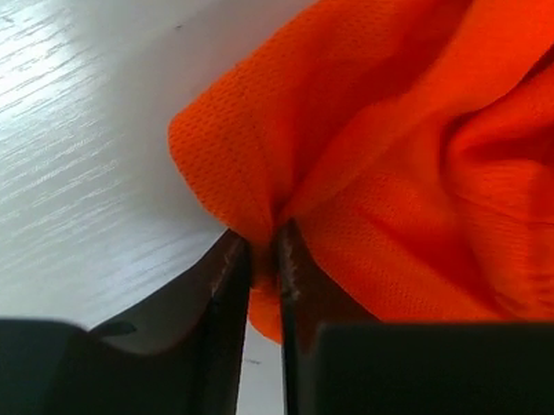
The spot at [203, 261] has a depth from the camera of 11.1 cm.
Going straight from the spot at [232, 396] to the spot at [160, 193] covers 5.8 cm.
The direct distance between the spot at [203, 261] and the spot at [412, 73] works out to 6.9 cm.
The depth of the spot at [105, 68] is 12.8 cm.
Checking the spot at [232, 396] against the spot at [62, 207], the one with less depth is the spot at [232, 396].
The estimated distance from the spot at [105, 68] to the spot at [496, 182] is 10.3 cm.
